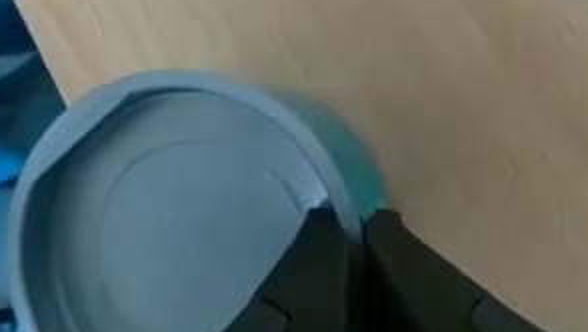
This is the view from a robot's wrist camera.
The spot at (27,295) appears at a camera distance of 12.0 centimeters.
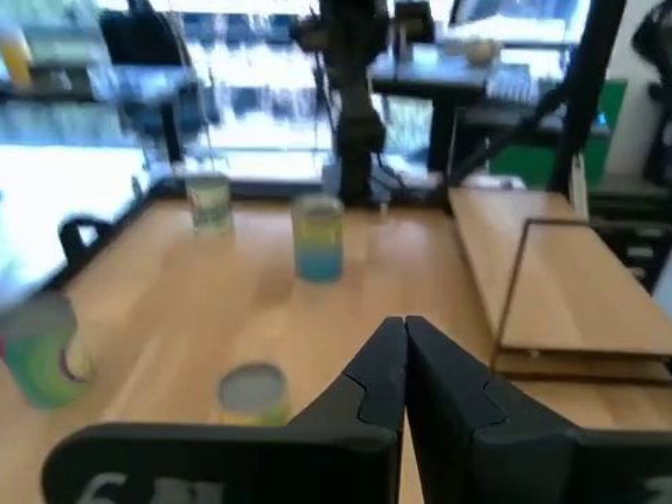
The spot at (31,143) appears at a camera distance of 358.9 centimeters.
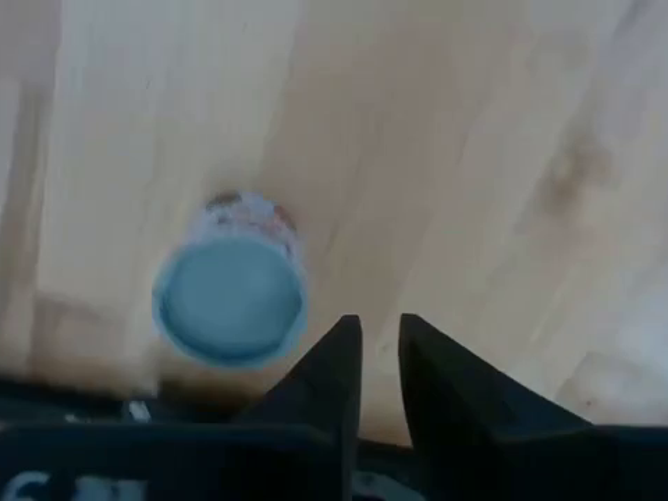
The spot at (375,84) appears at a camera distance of 20.8 centimeters.
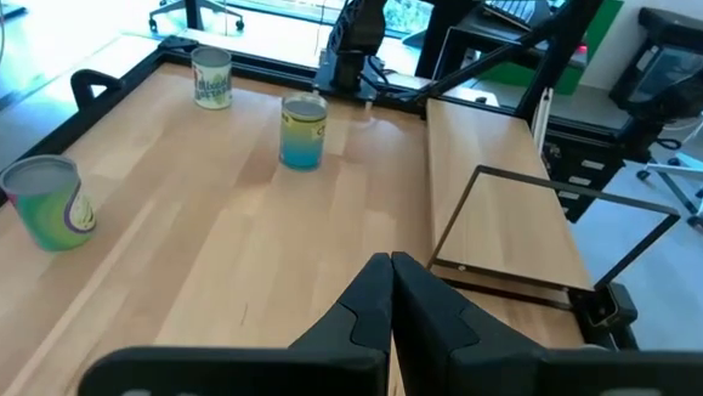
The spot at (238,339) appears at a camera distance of 39.5 centimeters.
